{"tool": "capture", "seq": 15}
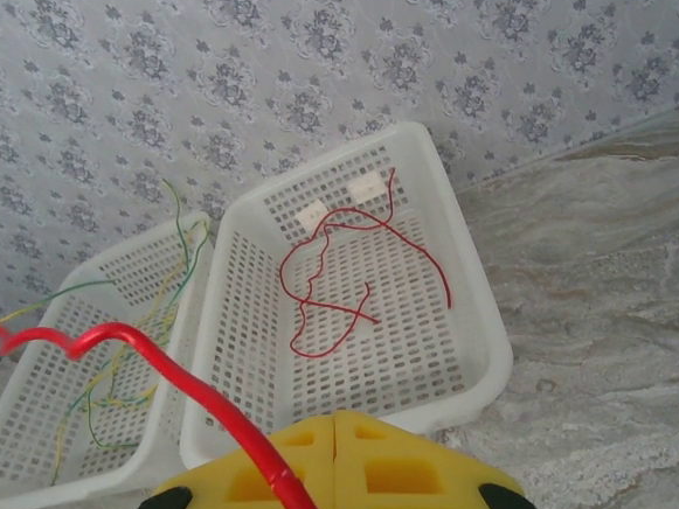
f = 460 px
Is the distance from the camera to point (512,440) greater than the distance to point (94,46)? Nope.
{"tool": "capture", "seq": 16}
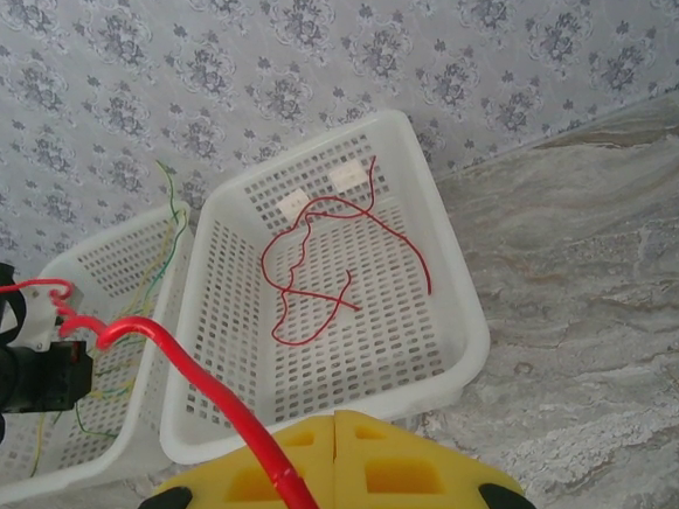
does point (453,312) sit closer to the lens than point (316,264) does Yep.
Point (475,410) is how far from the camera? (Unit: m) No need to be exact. 0.37
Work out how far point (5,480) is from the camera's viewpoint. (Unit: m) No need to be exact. 0.48
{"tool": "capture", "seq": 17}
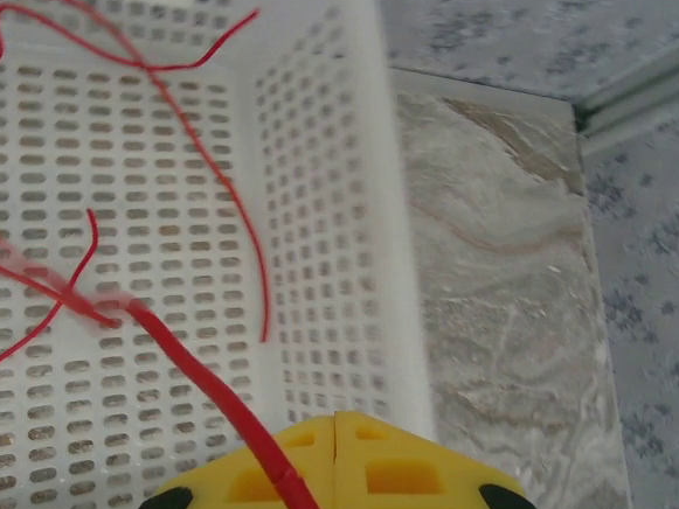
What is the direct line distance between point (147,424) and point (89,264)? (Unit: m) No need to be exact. 0.09
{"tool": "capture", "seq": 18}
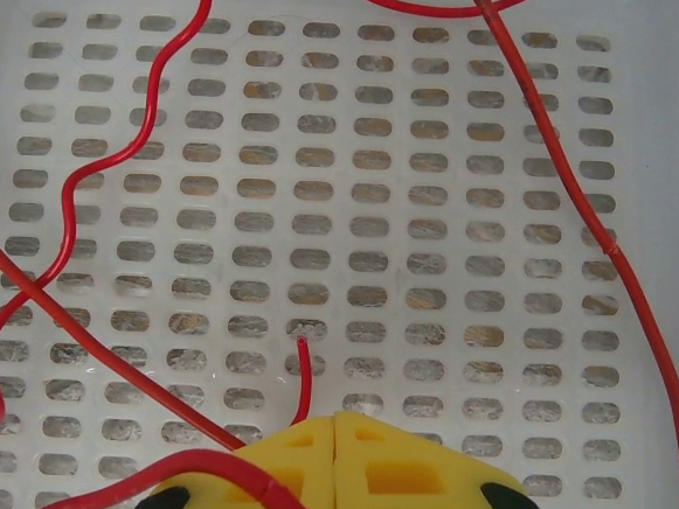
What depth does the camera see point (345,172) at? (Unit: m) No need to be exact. 0.13
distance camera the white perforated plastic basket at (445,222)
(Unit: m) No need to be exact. 0.12
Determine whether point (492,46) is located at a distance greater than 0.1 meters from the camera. Yep.
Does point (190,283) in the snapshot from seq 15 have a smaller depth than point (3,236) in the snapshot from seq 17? Nope.
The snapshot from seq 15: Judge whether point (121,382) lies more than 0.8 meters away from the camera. Nope.
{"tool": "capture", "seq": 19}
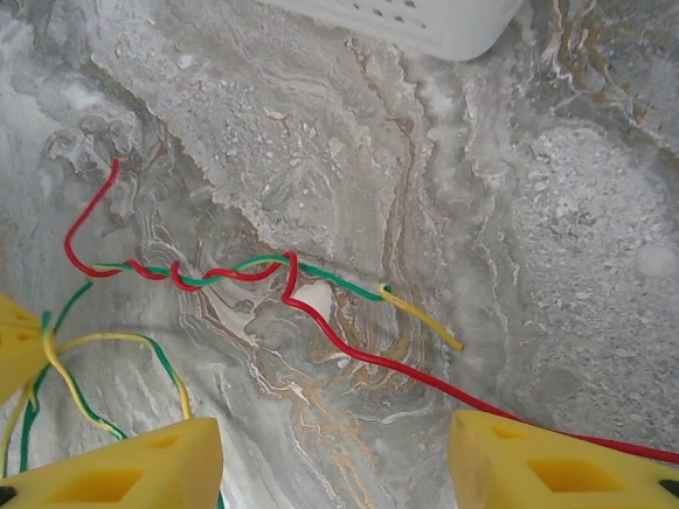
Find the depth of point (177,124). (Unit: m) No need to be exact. 0.26
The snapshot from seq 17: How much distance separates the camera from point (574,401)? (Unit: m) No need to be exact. 0.35
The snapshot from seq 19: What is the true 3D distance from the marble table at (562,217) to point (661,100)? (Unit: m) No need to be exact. 0.06
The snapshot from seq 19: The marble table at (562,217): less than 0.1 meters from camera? Nope.
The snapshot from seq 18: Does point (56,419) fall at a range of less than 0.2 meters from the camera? Yep.
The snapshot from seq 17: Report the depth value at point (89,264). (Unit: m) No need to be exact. 0.23
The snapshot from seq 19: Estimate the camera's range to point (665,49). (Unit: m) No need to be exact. 0.18
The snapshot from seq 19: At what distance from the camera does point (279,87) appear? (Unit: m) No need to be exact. 0.24
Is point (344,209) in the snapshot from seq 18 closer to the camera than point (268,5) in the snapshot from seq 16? Yep.
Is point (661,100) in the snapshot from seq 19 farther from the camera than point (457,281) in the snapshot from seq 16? Nope.
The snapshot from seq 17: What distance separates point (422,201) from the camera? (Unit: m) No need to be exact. 0.33
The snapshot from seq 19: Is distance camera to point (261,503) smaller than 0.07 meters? Nope.
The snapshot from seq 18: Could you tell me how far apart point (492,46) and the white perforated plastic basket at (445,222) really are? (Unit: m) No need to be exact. 0.05
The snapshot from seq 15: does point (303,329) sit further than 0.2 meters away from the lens Yep.
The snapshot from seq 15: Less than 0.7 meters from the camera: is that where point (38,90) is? Yep.
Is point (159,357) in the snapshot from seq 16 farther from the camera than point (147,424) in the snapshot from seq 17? Yep.
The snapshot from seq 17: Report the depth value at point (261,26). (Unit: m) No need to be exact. 0.24
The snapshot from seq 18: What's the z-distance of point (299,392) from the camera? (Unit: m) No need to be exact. 0.12
